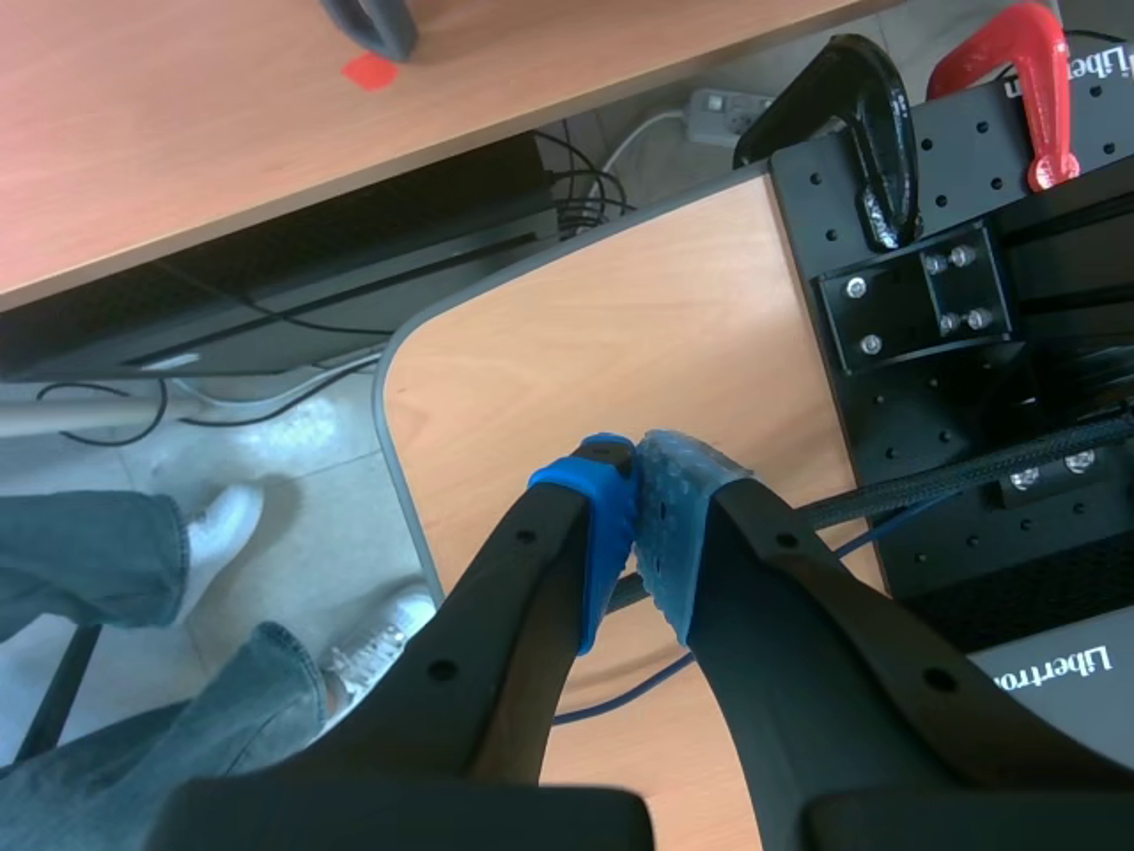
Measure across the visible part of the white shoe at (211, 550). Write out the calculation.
Actual span ~ 7.5 cm
Opposite edges: (187, 531), (228, 564)
Apparent span = sqrt((228 - 187)**2 + (564 - 531)**2) = 53 px
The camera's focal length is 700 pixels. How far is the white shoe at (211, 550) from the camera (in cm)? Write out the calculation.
Distance from the camera = focal length * actual span / apparent span = 700 * 7.5 / 53 = 99.1 cm
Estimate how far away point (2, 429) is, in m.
0.79
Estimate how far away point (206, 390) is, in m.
1.08
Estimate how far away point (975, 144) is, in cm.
35.9
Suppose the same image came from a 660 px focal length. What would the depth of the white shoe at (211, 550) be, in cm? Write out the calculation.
Distance from the camera = focal length * actual span / apparent span = 660 * 7.5 / 53 = 93.4 cm
